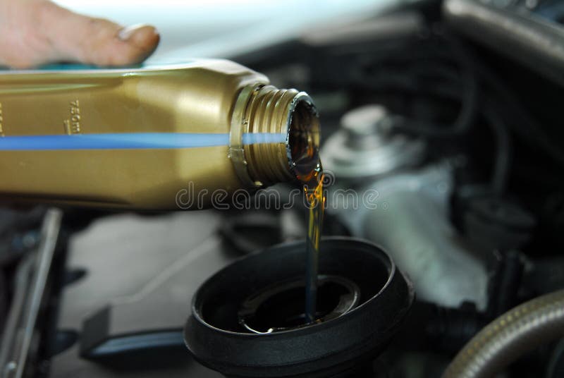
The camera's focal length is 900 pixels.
What's the distance to the bottle neck at (x=273, y=135) from the camera position? Round it. 34 cm
Is the bottle neck at (x=273, y=135)'s width under 2.4 cm? Yes or no? no
